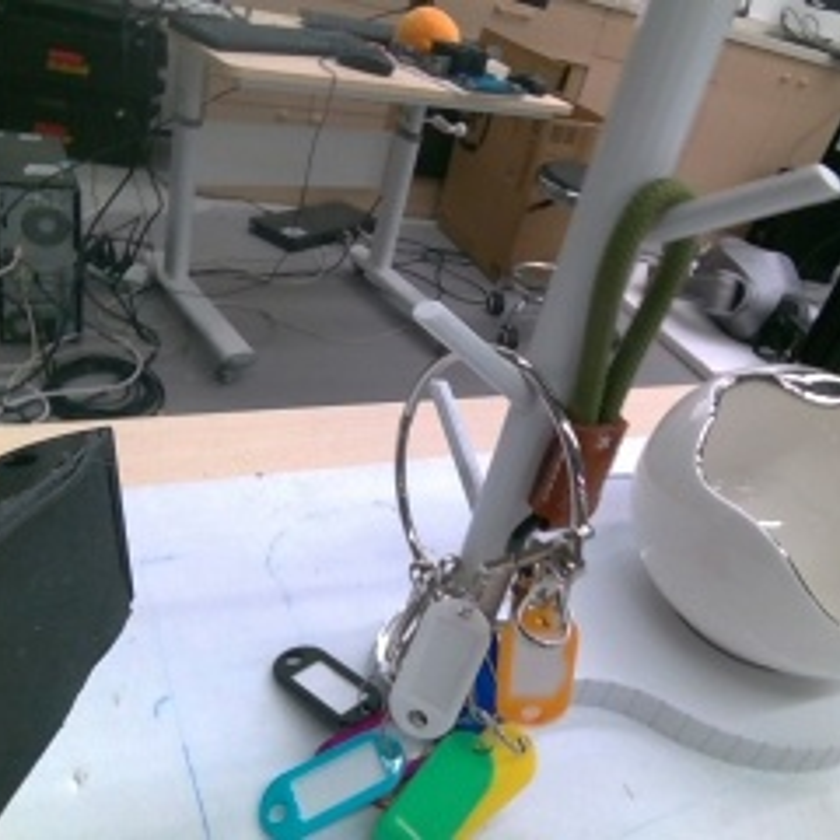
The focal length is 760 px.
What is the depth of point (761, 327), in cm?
238.4
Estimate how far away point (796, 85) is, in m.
3.099
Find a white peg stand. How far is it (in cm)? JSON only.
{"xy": [582, 264], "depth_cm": 19.3}
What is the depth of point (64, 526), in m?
0.078
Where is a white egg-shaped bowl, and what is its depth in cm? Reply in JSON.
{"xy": [740, 540], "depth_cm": 27.5}
